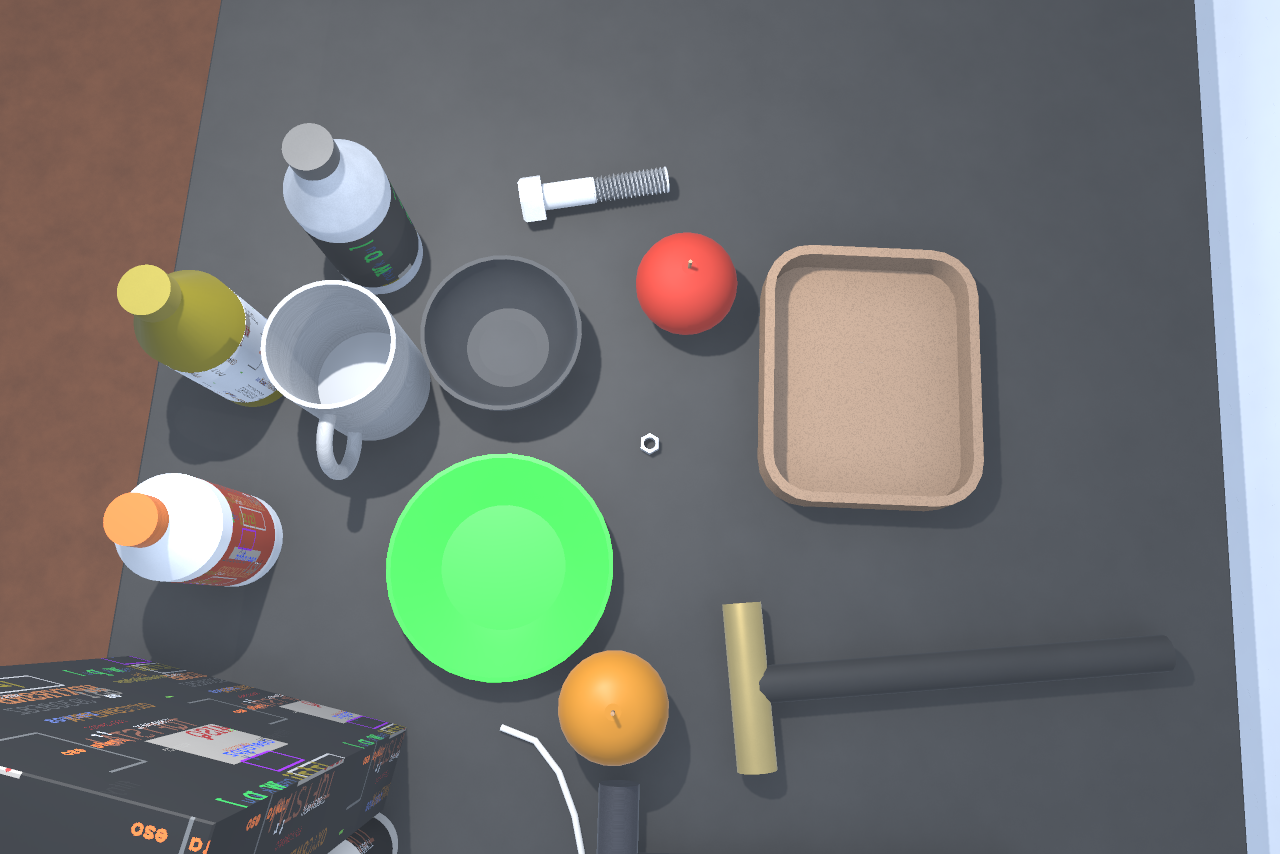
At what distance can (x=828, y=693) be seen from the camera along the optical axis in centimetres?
62.2

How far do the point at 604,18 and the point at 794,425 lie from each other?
0.361 metres

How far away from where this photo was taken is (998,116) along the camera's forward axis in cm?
73.3

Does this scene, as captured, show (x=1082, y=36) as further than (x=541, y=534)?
Yes

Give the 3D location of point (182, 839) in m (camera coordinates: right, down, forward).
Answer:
(-0.166, 0.149, 0.337)

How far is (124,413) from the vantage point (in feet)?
4.624

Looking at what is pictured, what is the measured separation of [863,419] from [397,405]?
331mm

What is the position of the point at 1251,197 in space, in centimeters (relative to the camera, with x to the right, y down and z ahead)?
(47.8, -17.9, 72.9)

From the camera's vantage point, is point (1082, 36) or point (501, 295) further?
point (1082, 36)

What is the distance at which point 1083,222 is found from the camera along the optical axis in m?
0.716

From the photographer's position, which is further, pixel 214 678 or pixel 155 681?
pixel 214 678

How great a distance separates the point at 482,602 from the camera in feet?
2.127

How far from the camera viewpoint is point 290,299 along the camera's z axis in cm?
58.6

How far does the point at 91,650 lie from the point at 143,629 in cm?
84.4

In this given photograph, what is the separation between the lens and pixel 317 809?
467 mm

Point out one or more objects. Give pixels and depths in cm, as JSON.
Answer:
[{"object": "tray", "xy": [869, 379], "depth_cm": 68.6}, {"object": "bottle", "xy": [350, 209], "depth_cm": 57.7}]

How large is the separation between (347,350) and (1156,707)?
625 millimetres

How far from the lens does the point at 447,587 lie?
0.650 meters
